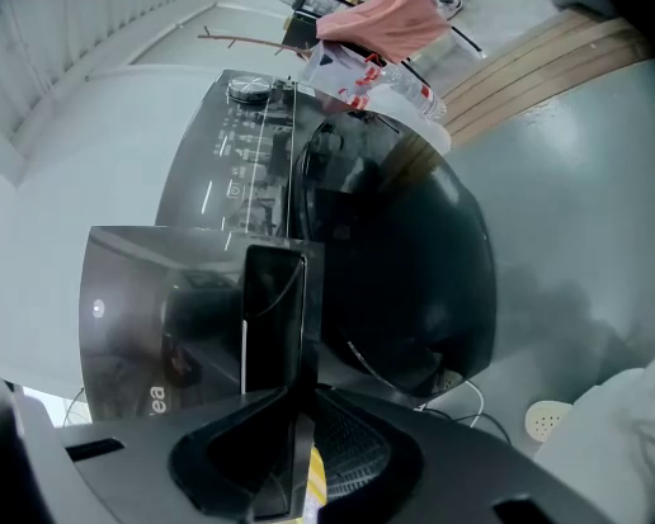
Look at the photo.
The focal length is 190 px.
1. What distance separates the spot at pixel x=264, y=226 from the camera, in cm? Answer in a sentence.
The depth of the spot at pixel x=264, y=226 is 18.8 centimetres.
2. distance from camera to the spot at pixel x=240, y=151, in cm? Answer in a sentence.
From the lens, the spot at pixel x=240, y=151 is about 19.9 centimetres away.
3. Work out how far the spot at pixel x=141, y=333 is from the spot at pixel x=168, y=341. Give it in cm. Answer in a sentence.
distance from the spot at pixel x=141, y=333 to the spot at pixel x=168, y=341 is roughly 2.0 centimetres
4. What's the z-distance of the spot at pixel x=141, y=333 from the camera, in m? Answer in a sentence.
The depth of the spot at pixel x=141, y=333 is 0.078 metres.
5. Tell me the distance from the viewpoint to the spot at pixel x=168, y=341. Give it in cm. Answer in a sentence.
Along the camera's viewing axis, the spot at pixel x=168, y=341 is 8.2 centimetres out.
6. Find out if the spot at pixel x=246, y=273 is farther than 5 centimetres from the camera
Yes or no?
Yes.
